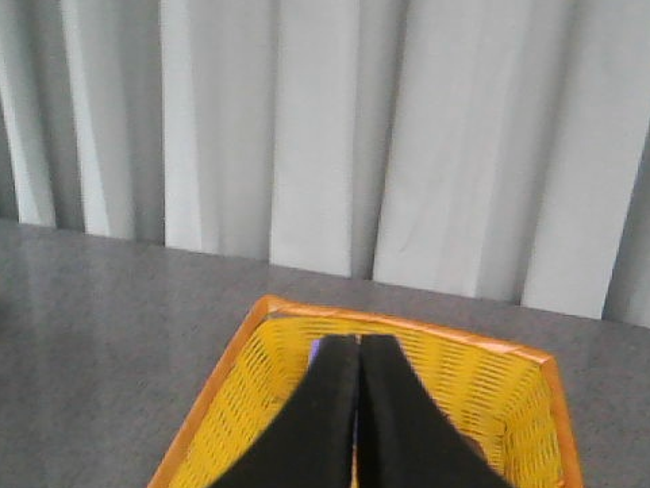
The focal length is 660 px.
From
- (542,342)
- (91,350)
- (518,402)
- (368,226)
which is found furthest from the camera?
(368,226)

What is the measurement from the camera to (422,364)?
2.092 feet

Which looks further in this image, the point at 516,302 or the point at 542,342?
the point at 516,302

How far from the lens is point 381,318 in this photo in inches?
25.31

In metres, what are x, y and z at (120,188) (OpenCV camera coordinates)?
(-0.260, -0.071, 0.865)

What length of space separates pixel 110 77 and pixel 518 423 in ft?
1.91

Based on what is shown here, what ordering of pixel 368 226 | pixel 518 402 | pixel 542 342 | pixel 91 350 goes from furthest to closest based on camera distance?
pixel 368 226 → pixel 542 342 → pixel 91 350 → pixel 518 402

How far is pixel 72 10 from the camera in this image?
72.6 centimetres

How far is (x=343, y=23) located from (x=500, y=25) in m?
0.16

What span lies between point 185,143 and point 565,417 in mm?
507

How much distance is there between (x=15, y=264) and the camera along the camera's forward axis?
2.602 feet

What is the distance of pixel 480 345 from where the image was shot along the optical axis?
62.8 cm

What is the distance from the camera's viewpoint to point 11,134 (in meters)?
0.83

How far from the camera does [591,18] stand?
634mm

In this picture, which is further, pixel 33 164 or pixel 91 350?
pixel 33 164

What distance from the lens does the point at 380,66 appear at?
2.403 ft

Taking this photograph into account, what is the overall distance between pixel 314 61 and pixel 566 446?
45.1cm

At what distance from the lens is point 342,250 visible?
2.676ft

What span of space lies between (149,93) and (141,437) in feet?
1.35

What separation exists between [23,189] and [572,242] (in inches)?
26.65

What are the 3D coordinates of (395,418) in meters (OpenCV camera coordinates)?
(0.009, 0.022, 0.084)

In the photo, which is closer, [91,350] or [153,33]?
[91,350]

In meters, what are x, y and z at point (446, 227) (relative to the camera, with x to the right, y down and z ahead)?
(0.142, -0.019, 0.771)
